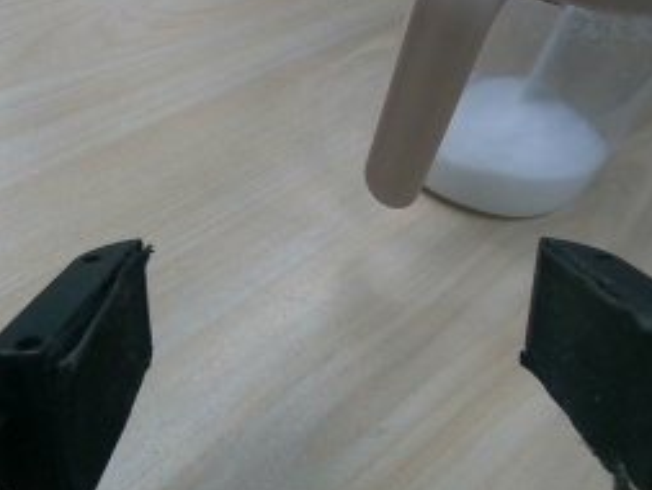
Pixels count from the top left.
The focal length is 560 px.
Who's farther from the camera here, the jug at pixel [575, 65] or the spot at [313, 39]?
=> The spot at [313, 39]
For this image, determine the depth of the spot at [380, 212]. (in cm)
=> ~19.3 centimetres
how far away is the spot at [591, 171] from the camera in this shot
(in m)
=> ~0.192 metres
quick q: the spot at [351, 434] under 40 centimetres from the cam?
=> Yep
